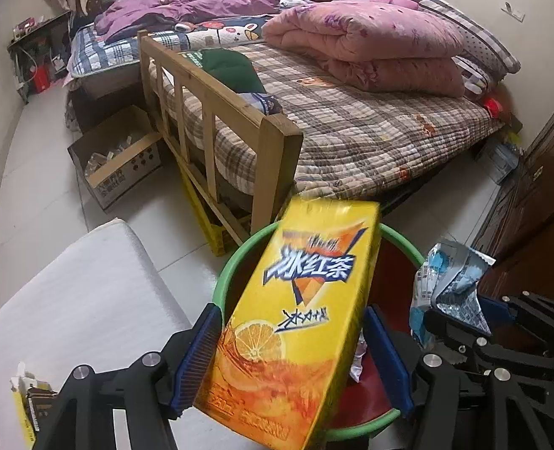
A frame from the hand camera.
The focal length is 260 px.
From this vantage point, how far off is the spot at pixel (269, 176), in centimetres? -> About 32.9 cm.
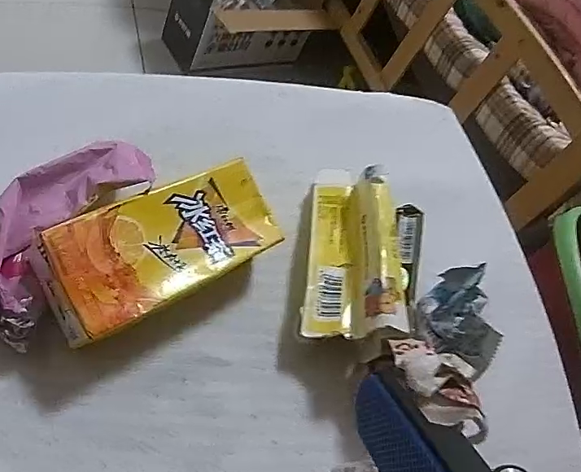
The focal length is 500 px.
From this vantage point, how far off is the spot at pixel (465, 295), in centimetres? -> About 32.6 cm.
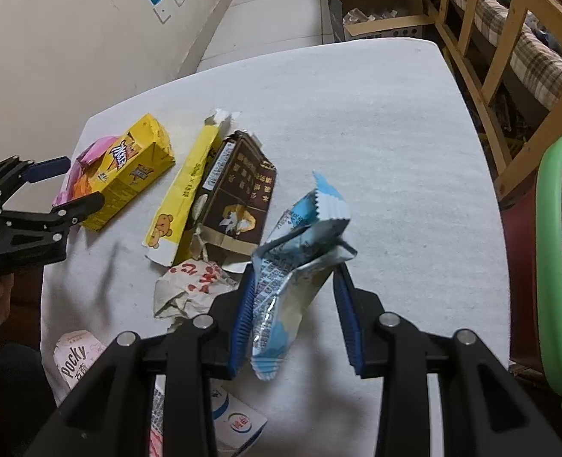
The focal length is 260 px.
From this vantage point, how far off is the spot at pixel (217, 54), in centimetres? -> About 102.2 cm.
